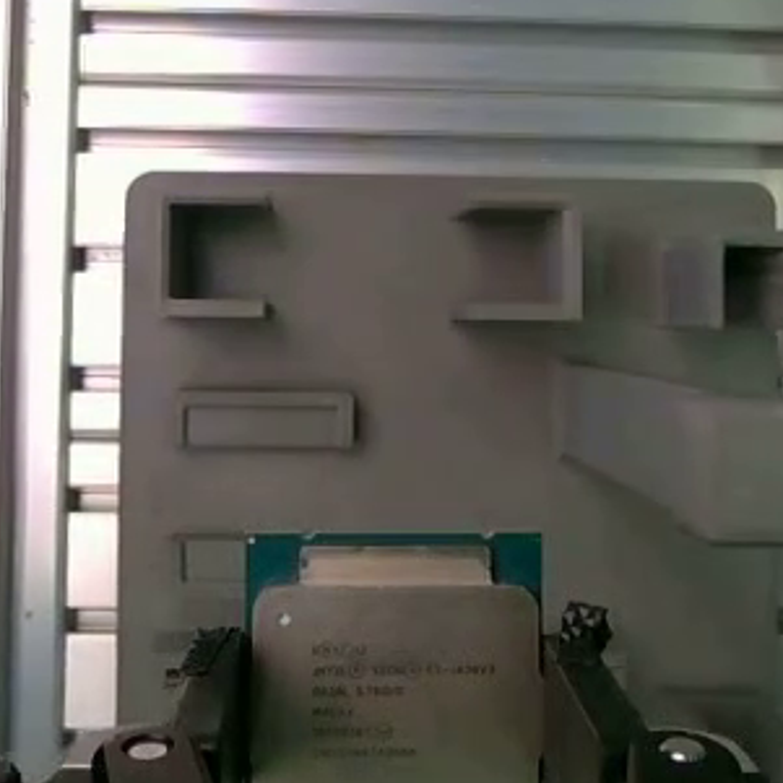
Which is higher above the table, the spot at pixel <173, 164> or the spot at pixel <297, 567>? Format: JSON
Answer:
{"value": "spot at pixel <297, 567>"}
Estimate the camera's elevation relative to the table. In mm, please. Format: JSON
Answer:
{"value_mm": 345}
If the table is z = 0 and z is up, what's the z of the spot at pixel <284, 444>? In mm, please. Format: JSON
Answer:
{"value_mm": 15}
